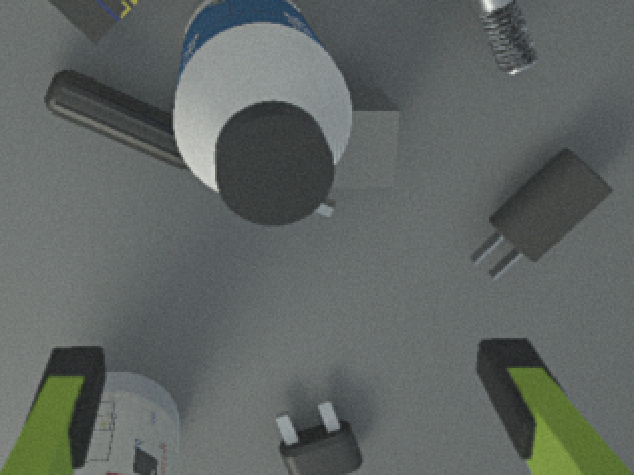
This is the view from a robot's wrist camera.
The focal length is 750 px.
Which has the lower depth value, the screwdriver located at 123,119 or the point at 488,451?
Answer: the screwdriver located at 123,119
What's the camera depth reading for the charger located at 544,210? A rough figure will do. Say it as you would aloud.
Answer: thirty-four centimetres
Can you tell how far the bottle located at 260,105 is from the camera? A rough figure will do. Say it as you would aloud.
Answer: nineteen centimetres
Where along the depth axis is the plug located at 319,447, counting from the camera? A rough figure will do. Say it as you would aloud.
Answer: thirty-nine centimetres
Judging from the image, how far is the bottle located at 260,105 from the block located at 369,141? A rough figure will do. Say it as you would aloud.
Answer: twelve centimetres
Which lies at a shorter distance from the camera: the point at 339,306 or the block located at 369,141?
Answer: the block located at 369,141
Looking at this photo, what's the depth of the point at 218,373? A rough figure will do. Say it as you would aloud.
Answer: thirty-eight centimetres
